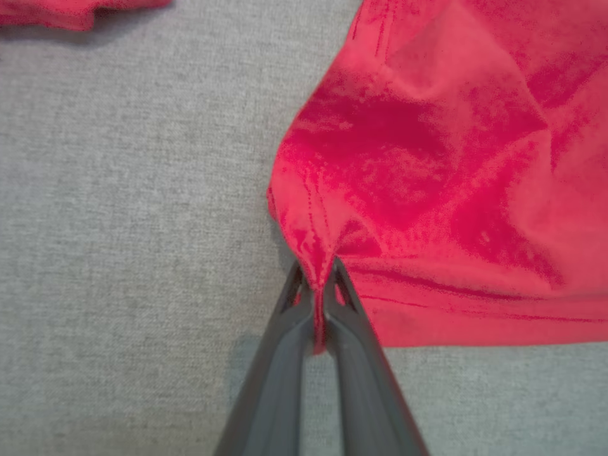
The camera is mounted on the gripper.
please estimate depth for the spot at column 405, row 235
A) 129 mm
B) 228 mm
A) 129 mm
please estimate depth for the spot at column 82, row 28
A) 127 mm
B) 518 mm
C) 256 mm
A) 127 mm
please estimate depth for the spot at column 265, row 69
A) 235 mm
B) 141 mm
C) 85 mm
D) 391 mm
B) 141 mm
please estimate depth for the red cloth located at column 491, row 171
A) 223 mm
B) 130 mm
B) 130 mm
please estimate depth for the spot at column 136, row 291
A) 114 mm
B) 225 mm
A) 114 mm
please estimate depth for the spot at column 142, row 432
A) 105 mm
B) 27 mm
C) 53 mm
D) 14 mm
A) 105 mm
